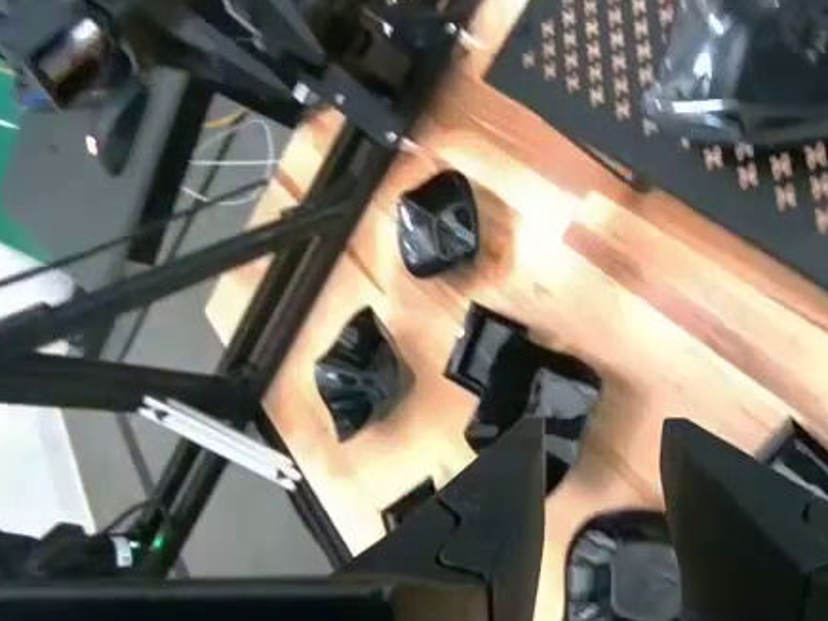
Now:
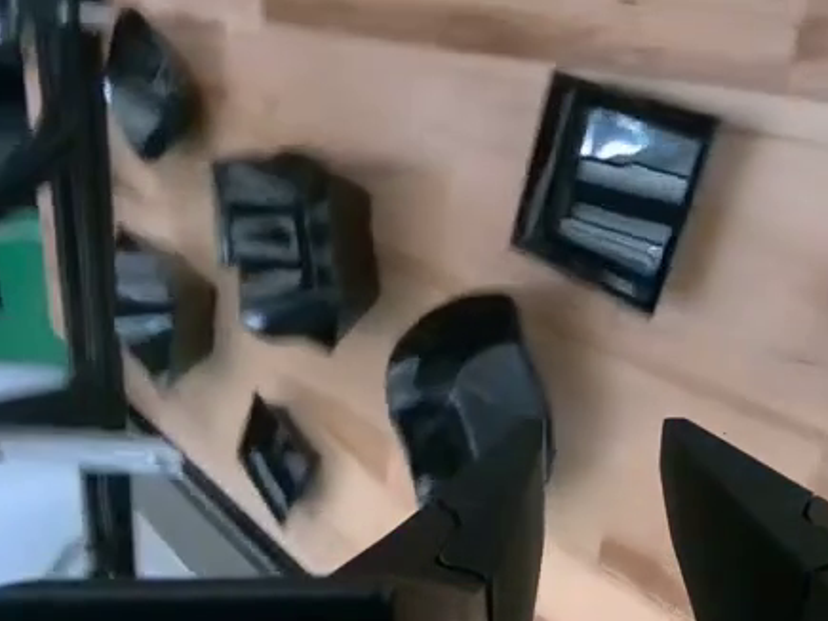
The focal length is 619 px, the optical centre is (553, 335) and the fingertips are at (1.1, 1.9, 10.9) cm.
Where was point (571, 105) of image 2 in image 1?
[790, 435]
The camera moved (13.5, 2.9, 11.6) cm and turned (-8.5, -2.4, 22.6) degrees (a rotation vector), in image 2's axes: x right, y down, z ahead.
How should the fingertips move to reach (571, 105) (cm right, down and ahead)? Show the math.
In image 1: (790, 435)
Lens distortion: small
With the camera's turn undone = (790, 435) rotated by (8.5, 2.4, -22.6) degrees = (822, 241)
Parallax in x = 822 − 571 = 251 px
Pixels from centre = 822 − 553 = 269 px
Depth = (focal length × move right − pixels from centre × move ahead) / parallax = (619 × 13.5 − 269 × 11.6) / 251 = (8356.5 − 3120.4) / 251 = 5236.1 / 251 = 20.9 cm
Right of the camera = (x − centre x) × depth / focal length = (571 − 553) × 20.9 / 619 = 0.6 cm
Down from the camera = (y − centre y) × depth / focal length = (105 − 335) × 20.9 / 619 = -7.8 cm
Offset = (right, down, depth) − fingertips = (0.6, -7.8, 20.9) − (1.1, 1.9, 10.9) = (-0.5, -9.7, 10.0) cm
Between the fingers? no
